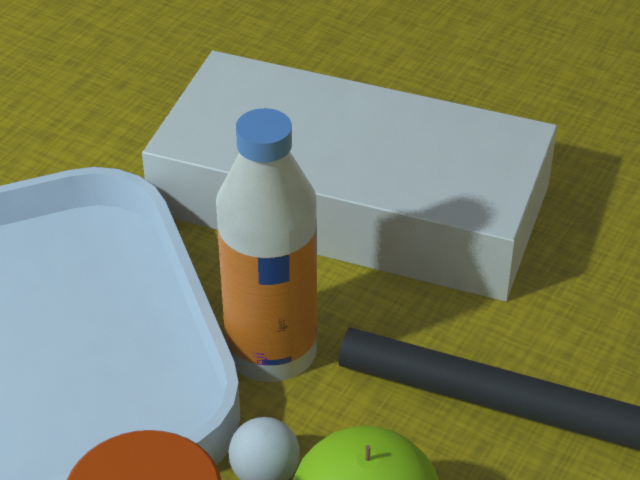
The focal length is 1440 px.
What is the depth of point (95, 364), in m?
0.876
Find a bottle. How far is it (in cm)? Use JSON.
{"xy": [268, 252], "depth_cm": 79.5}
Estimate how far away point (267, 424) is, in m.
0.796
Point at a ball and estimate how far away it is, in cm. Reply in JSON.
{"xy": [264, 450], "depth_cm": 78.7}
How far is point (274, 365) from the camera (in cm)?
86.0
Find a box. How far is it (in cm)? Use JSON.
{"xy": [369, 169], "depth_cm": 92.8}
